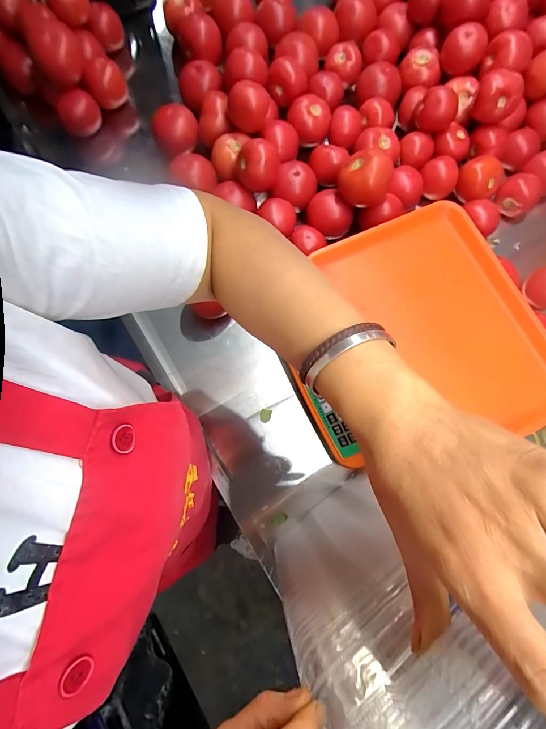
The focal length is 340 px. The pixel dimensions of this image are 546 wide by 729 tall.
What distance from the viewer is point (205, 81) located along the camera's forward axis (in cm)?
54.8

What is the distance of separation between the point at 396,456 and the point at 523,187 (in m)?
0.557

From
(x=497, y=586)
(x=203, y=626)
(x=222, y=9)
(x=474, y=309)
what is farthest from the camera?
(x=203, y=626)

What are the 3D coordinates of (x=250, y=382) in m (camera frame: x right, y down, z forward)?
(-0.033, 0.026, 0.496)

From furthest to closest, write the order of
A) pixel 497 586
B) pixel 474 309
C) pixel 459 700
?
pixel 474 309, pixel 459 700, pixel 497 586

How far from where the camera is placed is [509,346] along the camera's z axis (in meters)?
0.411

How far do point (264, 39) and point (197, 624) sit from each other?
1.416 meters

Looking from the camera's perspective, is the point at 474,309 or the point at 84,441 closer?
the point at 84,441

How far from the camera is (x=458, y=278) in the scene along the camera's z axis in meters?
0.414

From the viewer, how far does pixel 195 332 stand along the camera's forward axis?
519 mm

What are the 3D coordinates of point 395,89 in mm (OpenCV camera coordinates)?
(206, -463, 574)

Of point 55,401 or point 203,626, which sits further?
point 203,626

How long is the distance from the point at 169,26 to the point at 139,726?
1.396 meters

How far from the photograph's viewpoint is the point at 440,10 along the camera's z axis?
1.726ft

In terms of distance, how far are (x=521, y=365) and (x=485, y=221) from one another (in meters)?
0.236

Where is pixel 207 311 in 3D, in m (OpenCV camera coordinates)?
(-0.095, -0.076, 0.489)

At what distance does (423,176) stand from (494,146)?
121 millimetres

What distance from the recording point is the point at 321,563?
0.953 feet

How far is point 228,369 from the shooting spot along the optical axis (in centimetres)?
49.9

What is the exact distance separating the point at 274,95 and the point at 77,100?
1.012 feet

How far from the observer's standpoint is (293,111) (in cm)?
50.7

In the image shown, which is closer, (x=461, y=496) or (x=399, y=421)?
(x=461, y=496)

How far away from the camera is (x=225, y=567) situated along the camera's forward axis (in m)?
1.099
